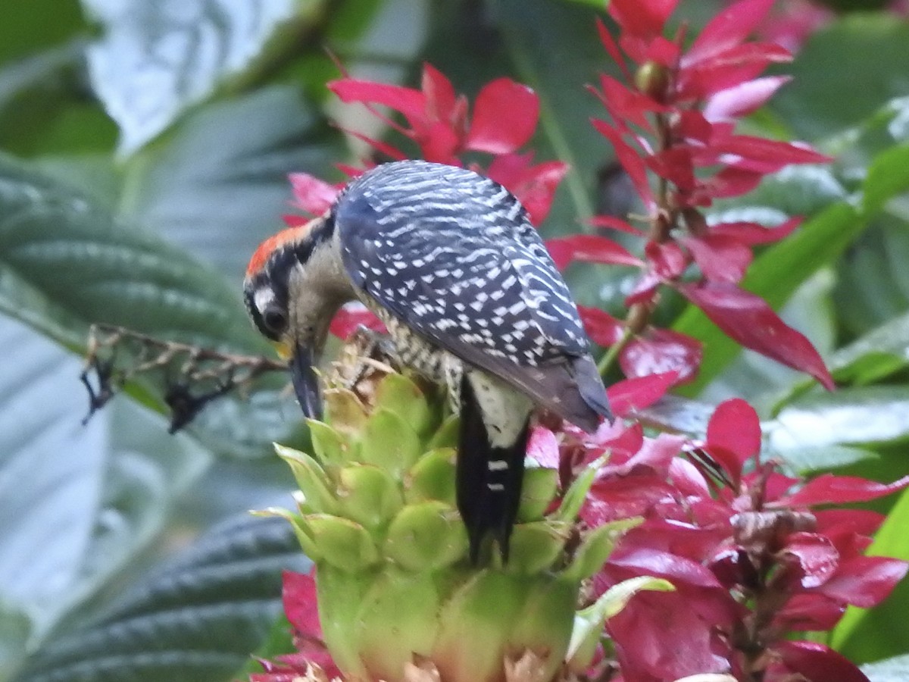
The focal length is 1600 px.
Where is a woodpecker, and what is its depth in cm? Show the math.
Pixel: (440, 314)
Edge pixels: (331, 208), (590, 431)
Size in pixels = sqrt((590 - 331)^2 + (431 - 208)^2) = 342 px
Actual size ≈ 9.9 cm
Depth = focal length * actual size / size in pixels = 1600 * 9.9 / 342 = 46.3 cm
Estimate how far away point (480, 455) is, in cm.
41.3
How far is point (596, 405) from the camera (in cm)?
41.2
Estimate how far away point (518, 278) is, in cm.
45.0
